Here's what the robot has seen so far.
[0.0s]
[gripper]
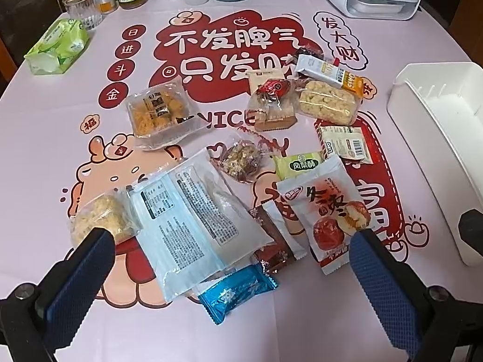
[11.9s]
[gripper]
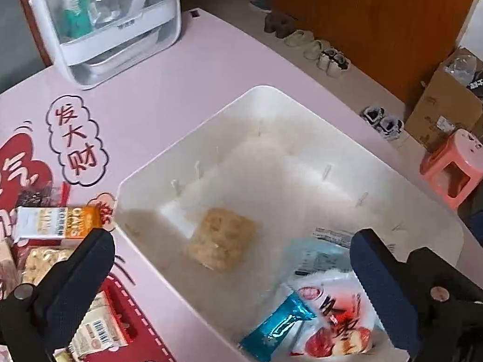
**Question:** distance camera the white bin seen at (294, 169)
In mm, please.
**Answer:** 372mm.

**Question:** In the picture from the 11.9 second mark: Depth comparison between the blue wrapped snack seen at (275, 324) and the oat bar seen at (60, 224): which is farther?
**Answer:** The oat bar.

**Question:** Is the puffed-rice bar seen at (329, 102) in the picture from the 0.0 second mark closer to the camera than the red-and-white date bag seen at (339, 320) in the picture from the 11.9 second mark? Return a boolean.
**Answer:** False

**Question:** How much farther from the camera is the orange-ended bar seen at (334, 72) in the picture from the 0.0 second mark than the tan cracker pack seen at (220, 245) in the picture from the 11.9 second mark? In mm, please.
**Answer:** 151mm.

